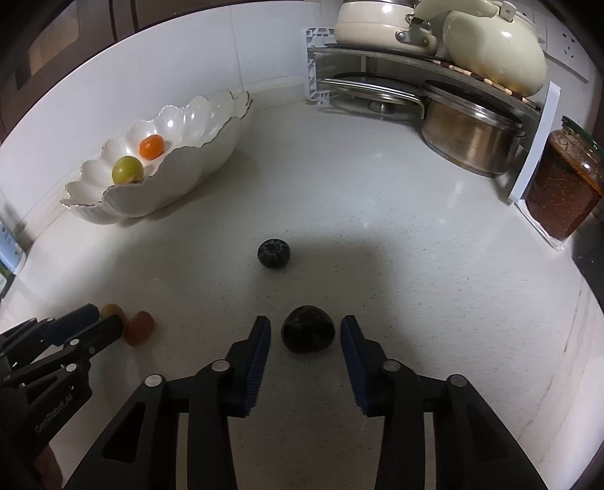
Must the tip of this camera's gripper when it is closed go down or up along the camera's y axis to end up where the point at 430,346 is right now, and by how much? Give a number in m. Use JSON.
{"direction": "down", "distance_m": 0.018}

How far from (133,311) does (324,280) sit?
0.506 feet

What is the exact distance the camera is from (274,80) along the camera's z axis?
1.202ft

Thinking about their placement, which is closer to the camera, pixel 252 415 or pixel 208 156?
pixel 252 415

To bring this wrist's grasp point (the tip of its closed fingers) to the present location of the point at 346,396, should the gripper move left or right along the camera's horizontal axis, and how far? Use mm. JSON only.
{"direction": "right", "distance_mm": 22}

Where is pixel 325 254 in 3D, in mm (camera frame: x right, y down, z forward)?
(15, -3, 170)

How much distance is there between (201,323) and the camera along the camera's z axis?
0.464 ft

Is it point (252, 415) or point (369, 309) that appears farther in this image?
point (369, 309)

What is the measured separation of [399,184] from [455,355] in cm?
17.3

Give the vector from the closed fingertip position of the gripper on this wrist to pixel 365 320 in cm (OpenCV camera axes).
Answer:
(3.7, 0.2, 0.9)

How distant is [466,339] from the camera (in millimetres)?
122

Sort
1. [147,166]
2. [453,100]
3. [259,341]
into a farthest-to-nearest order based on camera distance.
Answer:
1. [147,166]
2. [453,100]
3. [259,341]

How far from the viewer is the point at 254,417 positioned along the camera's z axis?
106 millimetres

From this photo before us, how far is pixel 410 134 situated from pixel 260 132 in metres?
0.238

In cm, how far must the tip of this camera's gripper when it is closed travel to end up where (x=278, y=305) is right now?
2.7

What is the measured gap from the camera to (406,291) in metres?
0.148

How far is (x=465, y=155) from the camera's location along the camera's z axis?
22.9 centimetres

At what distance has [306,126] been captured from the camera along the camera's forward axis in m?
0.320

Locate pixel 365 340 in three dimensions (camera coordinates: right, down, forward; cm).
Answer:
(2.6, 3.5, 9.5)

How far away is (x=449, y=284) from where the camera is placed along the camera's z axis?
14.8 cm

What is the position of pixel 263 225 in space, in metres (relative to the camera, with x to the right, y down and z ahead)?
(-0.035, -0.028, 0.192)

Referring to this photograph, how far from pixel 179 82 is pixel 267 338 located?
447 millimetres

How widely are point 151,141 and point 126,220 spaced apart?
15.4 cm

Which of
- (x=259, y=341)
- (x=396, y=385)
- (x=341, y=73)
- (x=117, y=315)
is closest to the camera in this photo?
(x=396, y=385)

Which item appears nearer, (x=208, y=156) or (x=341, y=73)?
(x=208, y=156)

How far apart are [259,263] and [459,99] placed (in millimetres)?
284

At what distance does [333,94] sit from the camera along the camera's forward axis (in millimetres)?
390
